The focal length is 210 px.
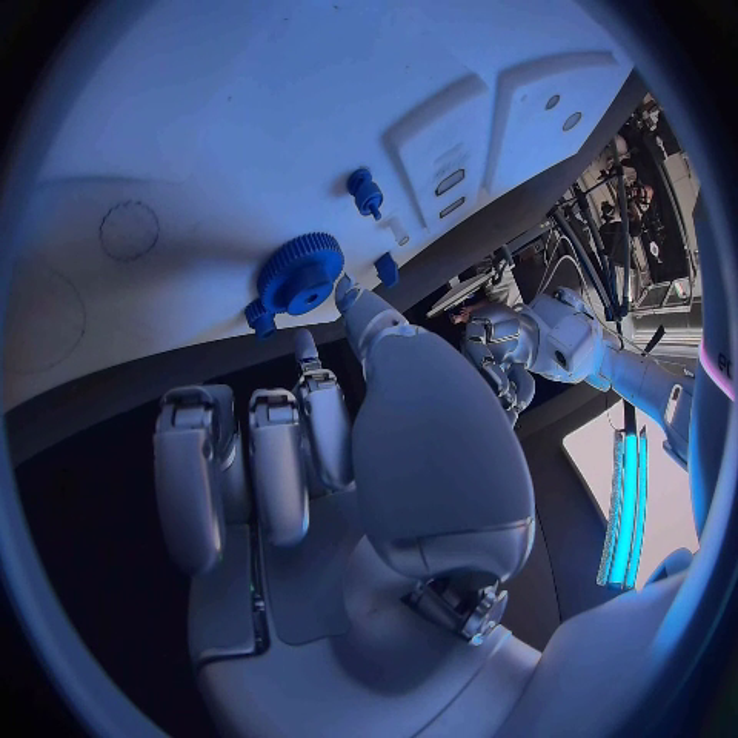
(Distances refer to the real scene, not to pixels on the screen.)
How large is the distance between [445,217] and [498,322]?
11.2cm

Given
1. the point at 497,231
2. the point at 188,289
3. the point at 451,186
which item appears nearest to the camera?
the point at 188,289

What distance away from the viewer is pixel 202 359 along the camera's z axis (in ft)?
0.569

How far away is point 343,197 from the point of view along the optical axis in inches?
3.81

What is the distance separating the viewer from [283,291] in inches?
4.91

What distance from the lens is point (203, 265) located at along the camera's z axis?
0.078 metres

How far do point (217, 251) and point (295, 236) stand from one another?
0.044 m

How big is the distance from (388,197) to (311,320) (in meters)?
0.164

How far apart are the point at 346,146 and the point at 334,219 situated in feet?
0.139

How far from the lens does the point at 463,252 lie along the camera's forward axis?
34.1cm

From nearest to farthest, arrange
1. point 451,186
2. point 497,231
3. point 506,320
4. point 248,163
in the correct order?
point 248,163
point 451,186
point 506,320
point 497,231

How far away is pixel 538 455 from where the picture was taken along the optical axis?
5.812 ft

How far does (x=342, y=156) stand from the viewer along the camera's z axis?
0.072 m

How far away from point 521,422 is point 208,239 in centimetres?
323.0

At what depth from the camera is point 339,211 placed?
105mm

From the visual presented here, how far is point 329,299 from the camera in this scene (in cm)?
22.3

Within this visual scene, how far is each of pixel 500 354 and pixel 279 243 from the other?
23.6cm

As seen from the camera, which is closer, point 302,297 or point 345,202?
point 345,202

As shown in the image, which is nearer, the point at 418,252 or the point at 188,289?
the point at 188,289

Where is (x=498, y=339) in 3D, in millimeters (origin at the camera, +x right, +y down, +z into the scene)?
(153, -27, 204)

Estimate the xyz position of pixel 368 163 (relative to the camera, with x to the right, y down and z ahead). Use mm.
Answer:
(3, -80, 82)

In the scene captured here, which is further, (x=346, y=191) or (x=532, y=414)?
(x=532, y=414)

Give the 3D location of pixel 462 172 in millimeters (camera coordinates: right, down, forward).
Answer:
(65, -104, 105)
